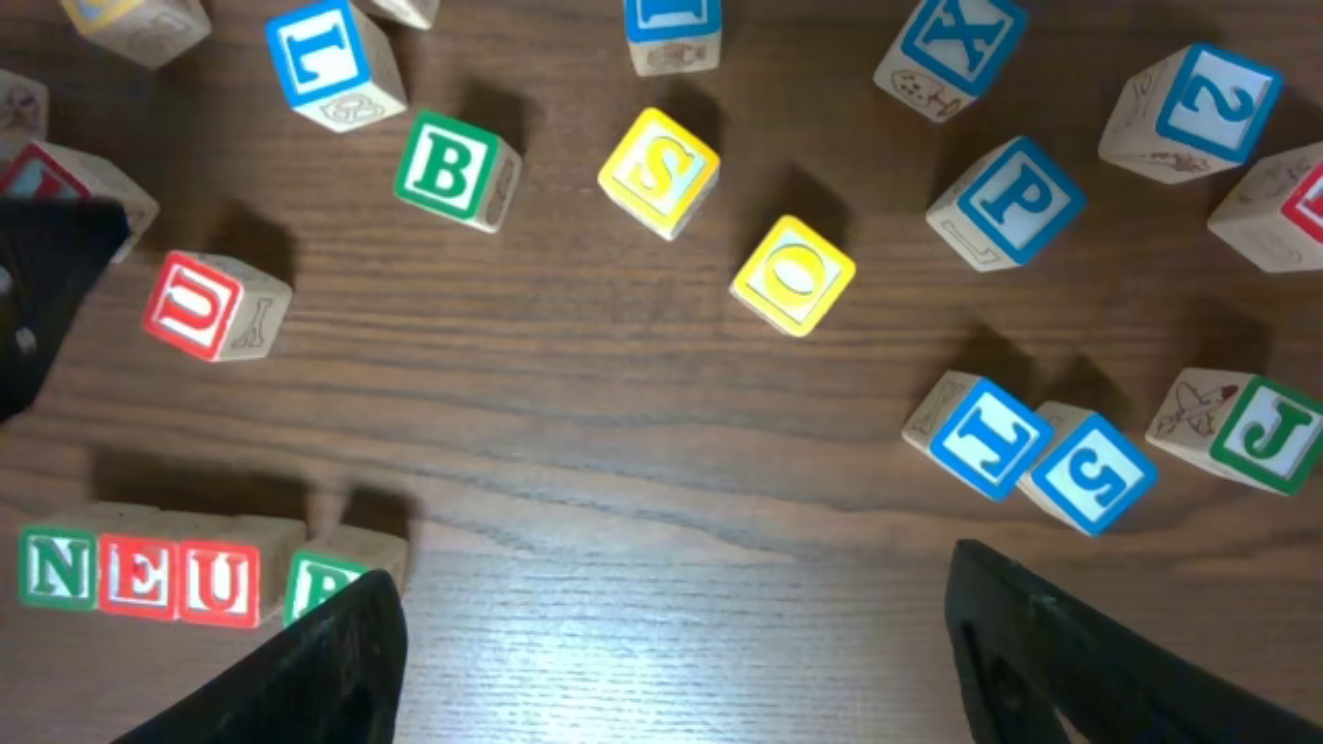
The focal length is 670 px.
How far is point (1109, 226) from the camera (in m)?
0.236
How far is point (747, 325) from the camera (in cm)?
24.7
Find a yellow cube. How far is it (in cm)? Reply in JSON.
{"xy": [658, 172], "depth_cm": 21.6}
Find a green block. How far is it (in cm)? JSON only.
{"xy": [1270, 443], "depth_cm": 20.8}
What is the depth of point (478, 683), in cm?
26.4
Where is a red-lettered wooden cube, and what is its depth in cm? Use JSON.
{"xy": [218, 302], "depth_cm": 22.9}
